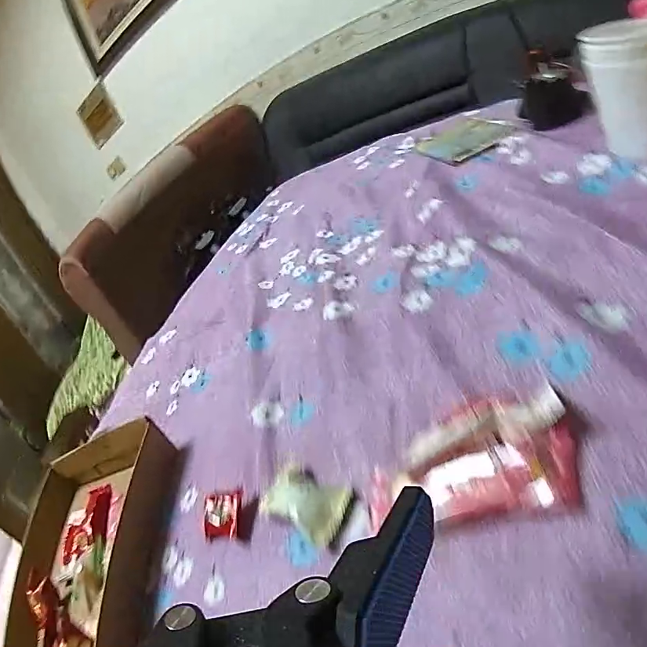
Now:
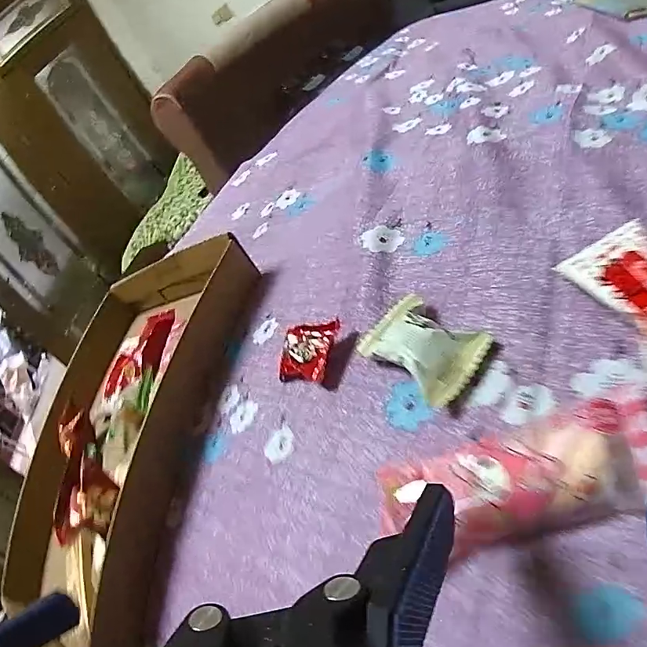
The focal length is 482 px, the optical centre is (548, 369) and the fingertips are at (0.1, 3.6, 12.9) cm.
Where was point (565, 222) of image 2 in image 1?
[398, 382]
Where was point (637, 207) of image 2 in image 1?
[452, 359]
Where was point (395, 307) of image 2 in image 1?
[282, 471]
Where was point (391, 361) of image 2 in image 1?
[283, 518]
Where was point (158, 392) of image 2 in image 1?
[111, 557]
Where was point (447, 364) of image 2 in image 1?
[322, 514]
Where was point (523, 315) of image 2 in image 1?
[373, 468]
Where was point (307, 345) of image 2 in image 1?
[221, 508]
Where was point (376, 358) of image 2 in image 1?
[273, 515]
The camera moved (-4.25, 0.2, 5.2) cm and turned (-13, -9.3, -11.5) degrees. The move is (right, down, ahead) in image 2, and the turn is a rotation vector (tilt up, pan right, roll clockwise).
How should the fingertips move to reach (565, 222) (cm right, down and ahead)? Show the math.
In image 1: (398, 382)
Lens distortion: too large to triangulate
Depth by eye ≈ 21.0 cm
Right of the camera ≈ 0.7 cm
Down from the camera ≈ -6.6 cm
Offset = (right, down, depth) − fingertips = (0.7, -6.6, 21.0) − (0.1, 3.6, 12.9) = (0.6, -10.2, 8.1) cm
Between the fingers? no
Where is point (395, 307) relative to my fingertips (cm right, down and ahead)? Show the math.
In image 1: (282, 471)
Lens distortion: too large to triangulate
Depth by eye ≈ 20.1 cm
Right of the camera ≈ -6.7 cm
Down from the camera ≈ -2.7 cm
Offset = (right, down, depth) − fingertips = (-6.7, -2.7, 20.1) − (0.1, 3.6, 12.9) = (-6.8, -6.3, 7.2) cm
Between the fingers? no
